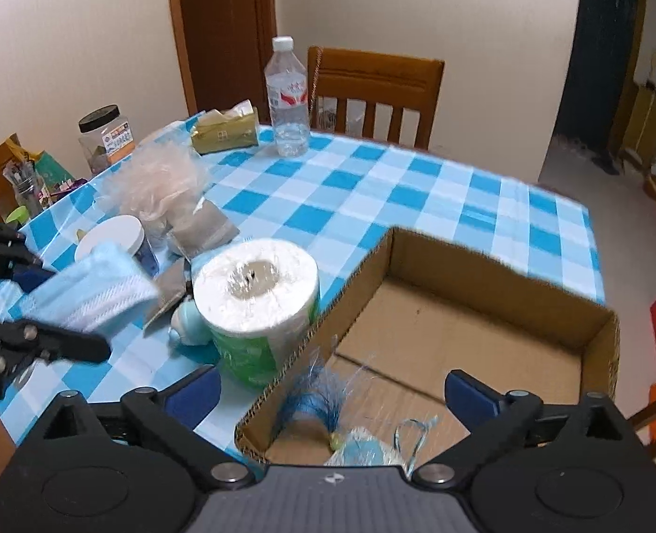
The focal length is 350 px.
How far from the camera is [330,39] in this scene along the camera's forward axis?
6.113 feet

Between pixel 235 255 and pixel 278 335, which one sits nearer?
pixel 278 335

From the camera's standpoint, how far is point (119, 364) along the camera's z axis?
1.069 feet

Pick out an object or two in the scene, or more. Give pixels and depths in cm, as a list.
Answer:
- blue brocade sachet (370, 446): 24.4 cm
- open cardboard box (487, 296): 33.1 cm

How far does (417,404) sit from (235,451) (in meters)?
0.163

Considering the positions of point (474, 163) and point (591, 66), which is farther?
point (591, 66)

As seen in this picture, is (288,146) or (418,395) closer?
(418,395)

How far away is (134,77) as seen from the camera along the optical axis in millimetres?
1205

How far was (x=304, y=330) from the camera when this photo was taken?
0.267 m

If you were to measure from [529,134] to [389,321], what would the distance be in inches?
76.90

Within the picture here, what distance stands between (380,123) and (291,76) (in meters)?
1.755

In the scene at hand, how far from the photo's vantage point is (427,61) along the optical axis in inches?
30.39

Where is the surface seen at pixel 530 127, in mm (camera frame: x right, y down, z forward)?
(1165, -828, 1680)

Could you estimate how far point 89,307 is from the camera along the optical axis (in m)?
0.146

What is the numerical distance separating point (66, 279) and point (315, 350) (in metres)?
0.193

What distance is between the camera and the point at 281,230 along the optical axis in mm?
475

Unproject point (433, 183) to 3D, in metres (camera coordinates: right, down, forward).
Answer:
(0.174, -0.140, 0.554)

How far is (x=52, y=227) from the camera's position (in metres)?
0.488
